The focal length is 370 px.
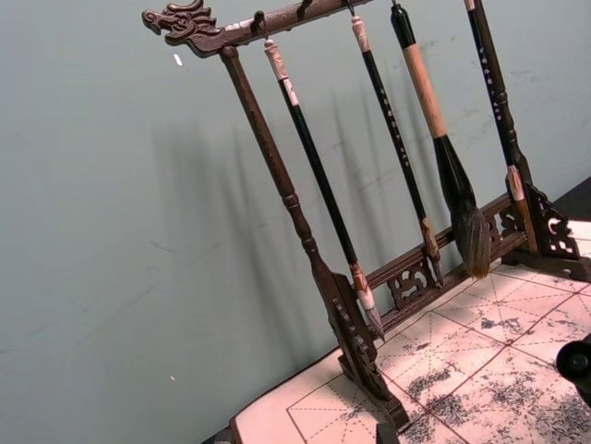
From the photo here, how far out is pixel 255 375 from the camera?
1.567ft

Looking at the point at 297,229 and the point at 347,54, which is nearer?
the point at 297,229

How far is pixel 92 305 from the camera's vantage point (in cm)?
39.2

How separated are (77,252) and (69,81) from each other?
17.4 cm

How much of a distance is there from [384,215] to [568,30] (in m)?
0.457

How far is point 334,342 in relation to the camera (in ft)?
1.678

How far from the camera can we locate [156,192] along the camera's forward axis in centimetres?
40.4

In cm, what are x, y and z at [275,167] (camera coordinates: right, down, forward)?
(-1.8, -4.2, 31.4)

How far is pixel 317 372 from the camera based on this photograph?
480 millimetres

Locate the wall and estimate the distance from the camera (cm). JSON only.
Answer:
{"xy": [92, 230], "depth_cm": 38.4}

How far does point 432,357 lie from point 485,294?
125mm

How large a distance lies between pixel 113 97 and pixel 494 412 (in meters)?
0.492

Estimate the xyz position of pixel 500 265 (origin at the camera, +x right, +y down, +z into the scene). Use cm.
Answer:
(29.5, 7.1, 52.2)

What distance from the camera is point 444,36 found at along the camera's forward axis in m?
0.514

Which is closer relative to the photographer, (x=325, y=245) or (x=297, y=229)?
(x=297, y=229)

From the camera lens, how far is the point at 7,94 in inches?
13.53

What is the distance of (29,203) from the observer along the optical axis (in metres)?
0.360
